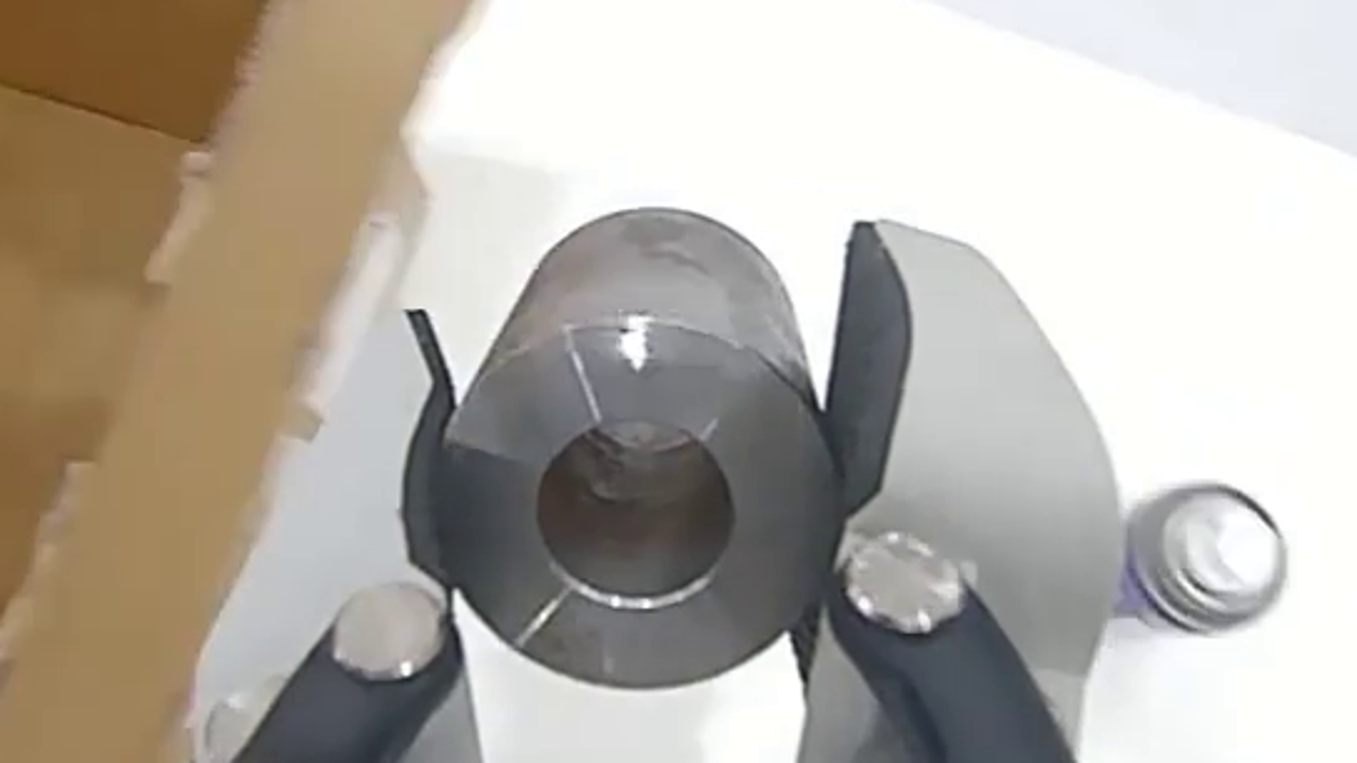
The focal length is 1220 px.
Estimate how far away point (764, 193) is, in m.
0.470
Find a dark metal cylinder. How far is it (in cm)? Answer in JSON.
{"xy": [627, 450], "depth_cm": 10.5}
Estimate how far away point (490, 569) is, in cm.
10.4
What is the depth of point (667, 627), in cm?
10.4
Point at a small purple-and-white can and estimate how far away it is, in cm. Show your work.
Location: (1198, 559)
Edges: (1198, 635), (1214, 483)
Size in pixels = √((1214 - 1198)² + (635 - 483)²) = 153 px
Physical size ≈ 4.3 cm
Distance = focal length · physical size / size in pixels = 1220 · 4.3 / 153 = 34.3 cm
